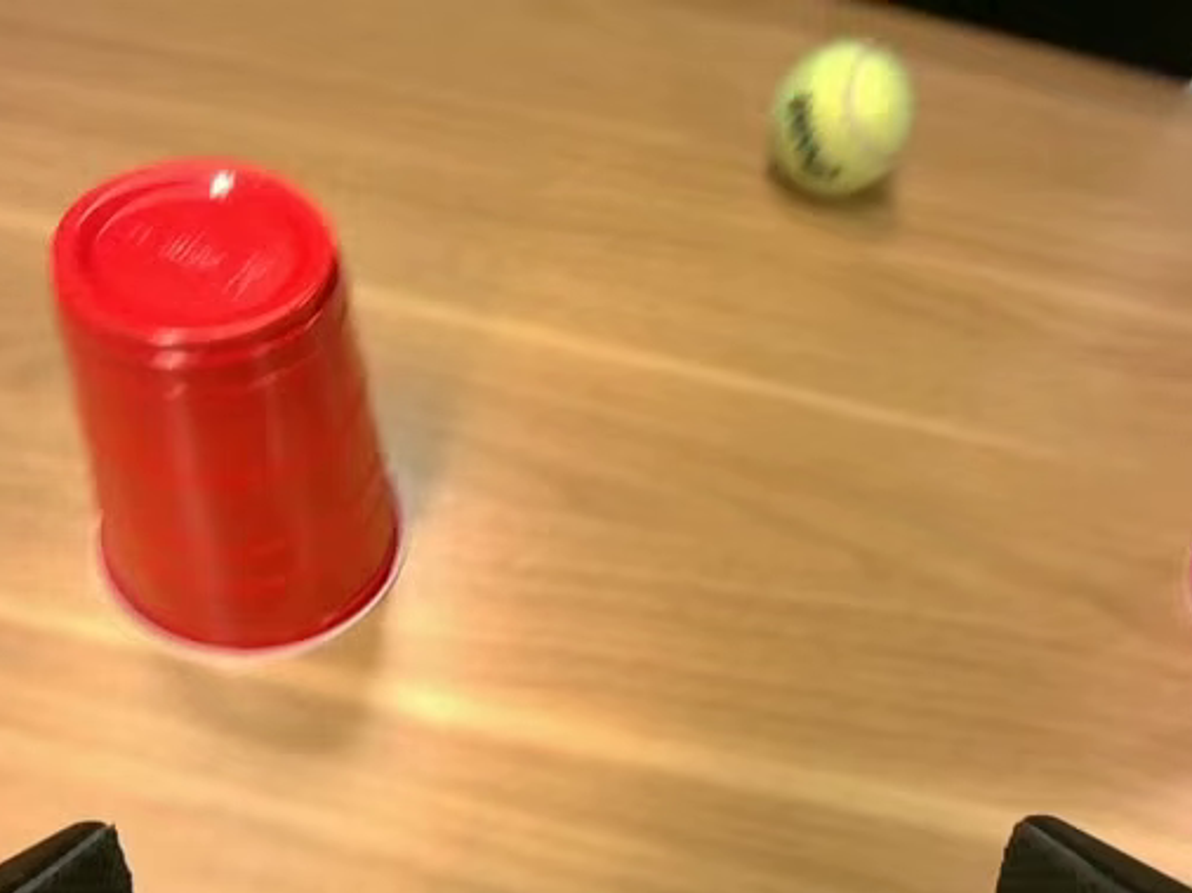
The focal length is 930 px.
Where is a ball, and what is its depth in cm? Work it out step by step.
Pixel: (844, 104)
Endpoints: (771, 117), (910, 117)
Size in pixels = 910 − 771 = 139 px
True size ≈ 6.1 cm
Depth = focal length × true size / size in pixels = 930 × 6.1 / 139 = 40.8 cm
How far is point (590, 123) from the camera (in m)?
0.45
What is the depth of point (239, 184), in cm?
21.8
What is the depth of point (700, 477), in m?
0.34
